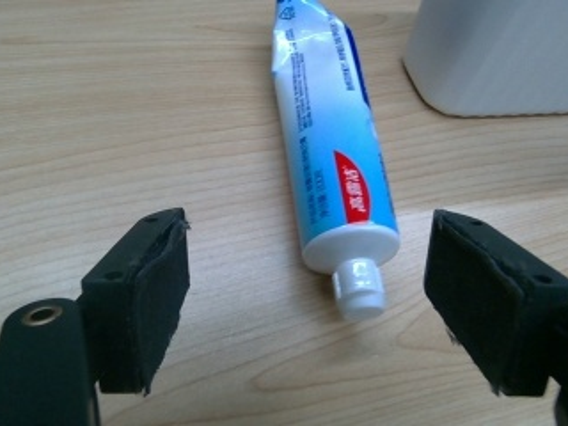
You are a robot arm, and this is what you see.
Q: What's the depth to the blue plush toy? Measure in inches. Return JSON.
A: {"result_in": null}
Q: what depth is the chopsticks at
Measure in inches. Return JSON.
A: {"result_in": null}
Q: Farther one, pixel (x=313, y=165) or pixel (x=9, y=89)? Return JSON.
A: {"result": "pixel (x=9, y=89)"}
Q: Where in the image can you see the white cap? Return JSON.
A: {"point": [359, 290]}
